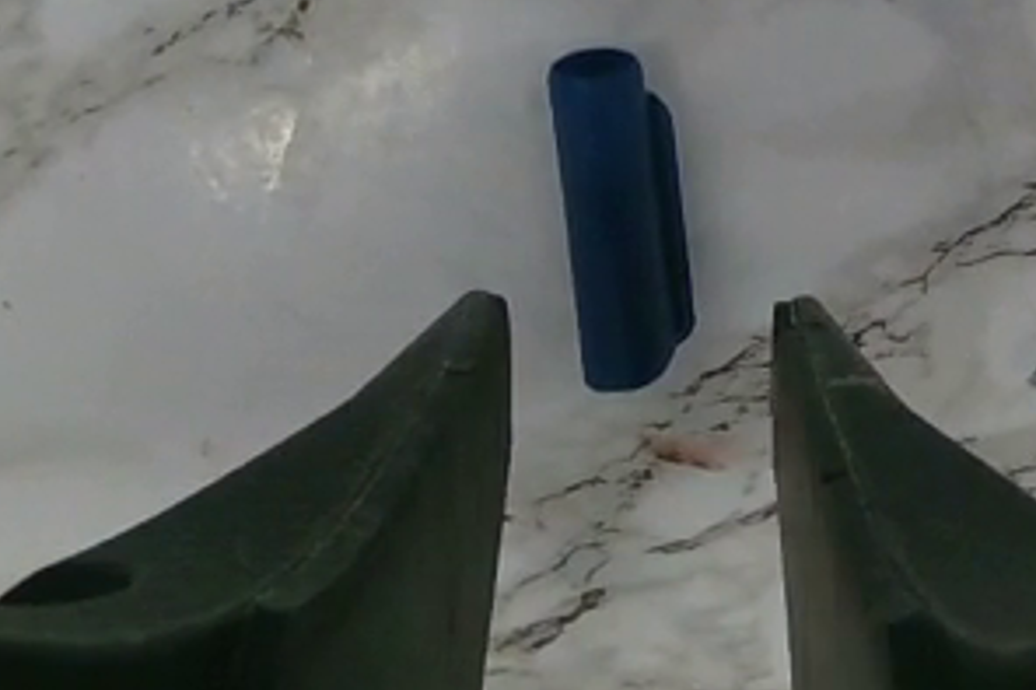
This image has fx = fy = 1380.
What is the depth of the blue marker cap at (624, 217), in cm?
17.0
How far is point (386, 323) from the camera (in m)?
0.178
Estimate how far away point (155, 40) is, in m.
0.162
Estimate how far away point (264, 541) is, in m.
0.080
